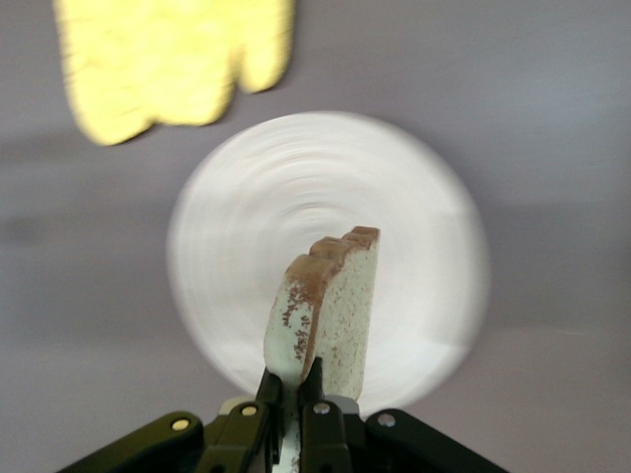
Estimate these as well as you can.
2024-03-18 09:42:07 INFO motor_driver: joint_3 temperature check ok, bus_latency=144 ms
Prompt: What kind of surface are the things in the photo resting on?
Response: A plain grey surface

Prompt: Depth comparison between the plate seen at (419, 225) and the point at (79, 85): which is farther?
Response: point at (79, 85)

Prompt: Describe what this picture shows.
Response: A black gripper holds what looks like a slice of bread above a round white plate on a grey surface, with part of a yellow object at the top left.

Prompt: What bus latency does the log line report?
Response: The log line reports a bus latency of 144 ms.

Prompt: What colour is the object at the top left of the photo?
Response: Yellow

Prompt: For this image, determine the depth of the toast seen at (333, 301). [centimetres] Leave out the unit.
Response: 15.4

